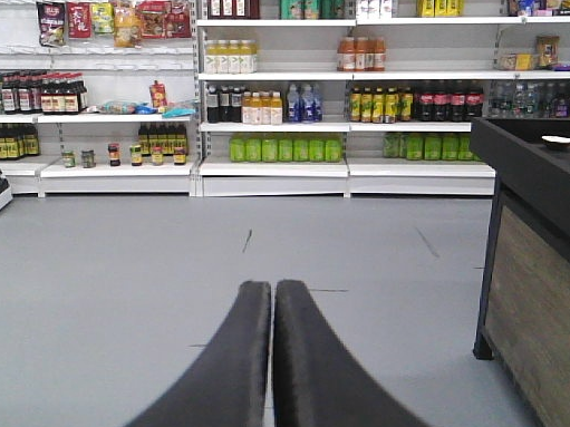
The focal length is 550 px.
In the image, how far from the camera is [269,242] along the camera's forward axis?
264.8cm

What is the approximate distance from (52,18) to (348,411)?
3714 millimetres

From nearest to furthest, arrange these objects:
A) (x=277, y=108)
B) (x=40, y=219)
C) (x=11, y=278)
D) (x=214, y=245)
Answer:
1. (x=11, y=278)
2. (x=214, y=245)
3. (x=40, y=219)
4. (x=277, y=108)

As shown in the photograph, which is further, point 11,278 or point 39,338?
point 11,278

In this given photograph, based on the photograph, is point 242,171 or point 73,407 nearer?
point 73,407

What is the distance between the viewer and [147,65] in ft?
11.317

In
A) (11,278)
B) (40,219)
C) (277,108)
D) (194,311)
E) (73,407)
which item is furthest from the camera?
(277,108)

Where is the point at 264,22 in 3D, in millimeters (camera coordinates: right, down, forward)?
(-113, -1068, 3036)

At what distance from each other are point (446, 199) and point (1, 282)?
237.5 cm

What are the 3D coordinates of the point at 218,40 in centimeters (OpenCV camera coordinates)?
(-39.3, -101.4, 317.9)

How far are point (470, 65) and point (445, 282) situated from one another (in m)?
1.731

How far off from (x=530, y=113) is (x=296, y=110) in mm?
1397

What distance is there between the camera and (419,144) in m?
3.449

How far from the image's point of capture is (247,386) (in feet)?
0.255

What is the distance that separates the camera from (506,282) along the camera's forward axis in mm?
1560

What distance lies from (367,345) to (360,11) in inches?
79.87

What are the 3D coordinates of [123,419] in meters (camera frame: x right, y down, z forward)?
(-0.430, 0.546, 1.497)

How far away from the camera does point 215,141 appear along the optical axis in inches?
142.23

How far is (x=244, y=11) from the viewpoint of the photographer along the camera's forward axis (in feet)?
10.052

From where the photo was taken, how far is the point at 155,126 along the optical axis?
3.485 m

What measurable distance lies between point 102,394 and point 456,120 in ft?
8.425

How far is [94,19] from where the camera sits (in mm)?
3323

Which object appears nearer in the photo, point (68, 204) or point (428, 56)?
point (68, 204)
